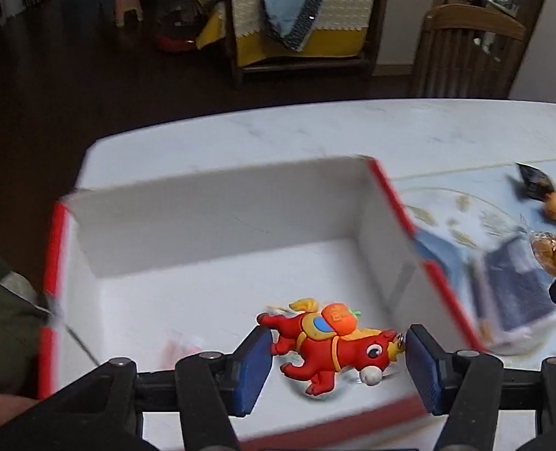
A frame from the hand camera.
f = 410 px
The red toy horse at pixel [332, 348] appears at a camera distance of 141 mm.
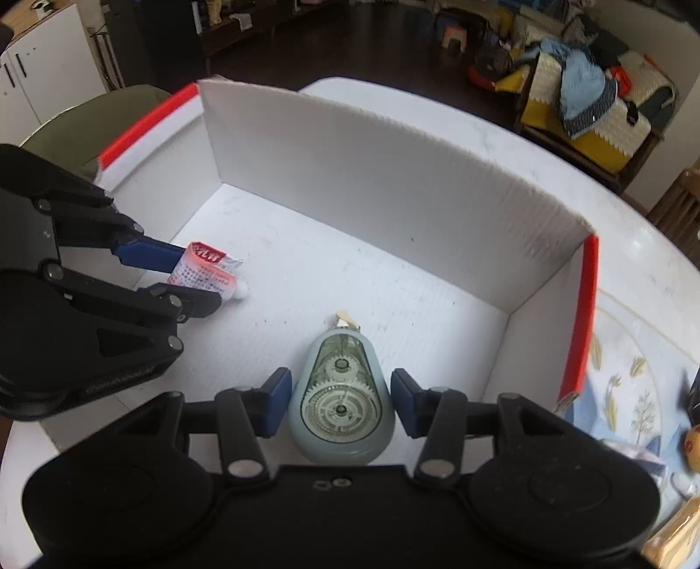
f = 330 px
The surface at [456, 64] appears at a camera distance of 1946 mm.
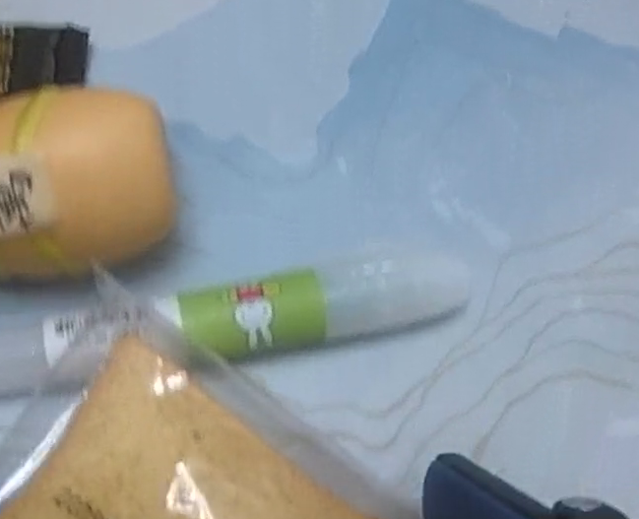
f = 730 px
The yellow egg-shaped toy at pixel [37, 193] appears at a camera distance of 155 mm.
